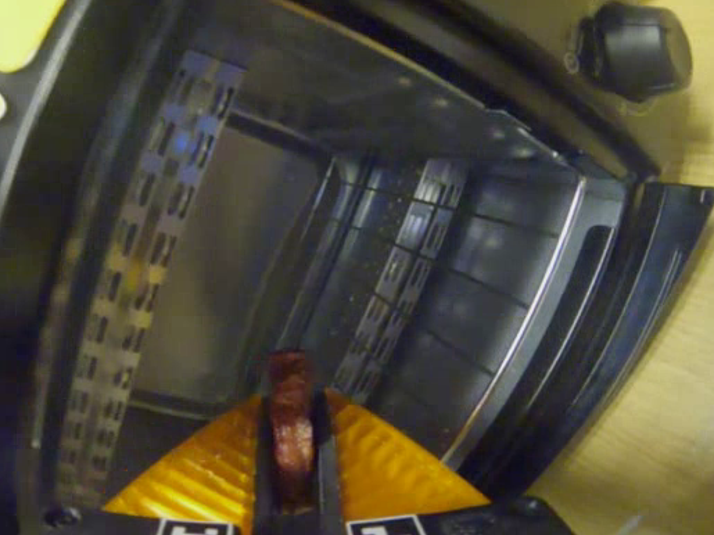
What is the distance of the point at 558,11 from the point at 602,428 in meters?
0.169

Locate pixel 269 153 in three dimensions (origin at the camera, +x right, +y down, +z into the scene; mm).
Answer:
(-57, -86, 282)

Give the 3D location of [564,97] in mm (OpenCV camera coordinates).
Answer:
(61, -52, 107)

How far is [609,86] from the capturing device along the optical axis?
0.349 feet

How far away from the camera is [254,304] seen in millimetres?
318

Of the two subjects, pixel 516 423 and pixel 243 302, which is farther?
pixel 243 302

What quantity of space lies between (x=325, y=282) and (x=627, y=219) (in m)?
0.187

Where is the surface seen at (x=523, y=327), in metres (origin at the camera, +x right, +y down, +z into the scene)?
(0.061, 0.026, 0.155)

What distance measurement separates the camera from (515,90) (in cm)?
10.7

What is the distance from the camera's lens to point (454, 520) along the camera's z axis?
7.1 cm

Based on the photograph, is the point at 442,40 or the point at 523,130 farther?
the point at 523,130

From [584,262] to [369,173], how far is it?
0.510 feet

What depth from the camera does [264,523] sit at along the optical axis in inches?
2.95

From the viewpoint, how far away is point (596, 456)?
145 millimetres

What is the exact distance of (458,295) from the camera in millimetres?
192

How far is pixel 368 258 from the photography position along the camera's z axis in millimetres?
237

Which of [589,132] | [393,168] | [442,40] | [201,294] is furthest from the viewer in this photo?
[201,294]

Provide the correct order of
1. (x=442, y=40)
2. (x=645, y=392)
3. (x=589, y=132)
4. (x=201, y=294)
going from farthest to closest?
1. (x=201, y=294)
2. (x=645, y=392)
3. (x=589, y=132)
4. (x=442, y=40)

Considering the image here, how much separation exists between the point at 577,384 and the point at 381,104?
0.135 m

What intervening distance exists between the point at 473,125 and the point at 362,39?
53mm

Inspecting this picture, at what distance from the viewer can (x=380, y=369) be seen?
222 millimetres

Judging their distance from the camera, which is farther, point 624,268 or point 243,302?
point 243,302

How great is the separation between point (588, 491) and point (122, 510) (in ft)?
0.543
